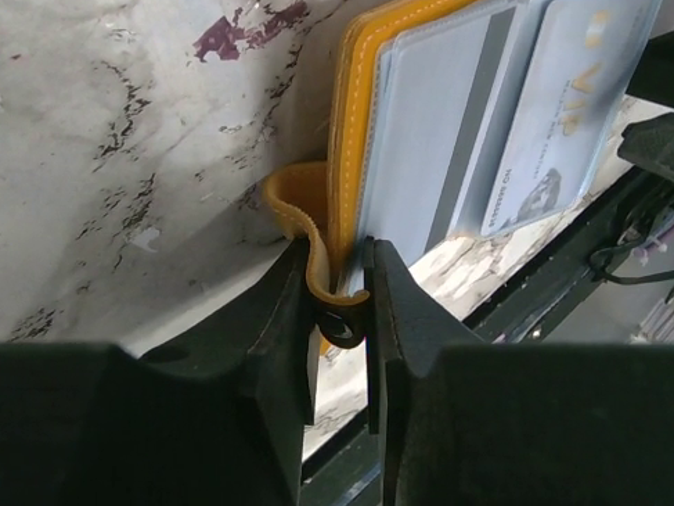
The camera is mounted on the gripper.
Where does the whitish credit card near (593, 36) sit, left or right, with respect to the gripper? right
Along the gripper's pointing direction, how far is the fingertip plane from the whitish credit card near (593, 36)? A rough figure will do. 0.06 m
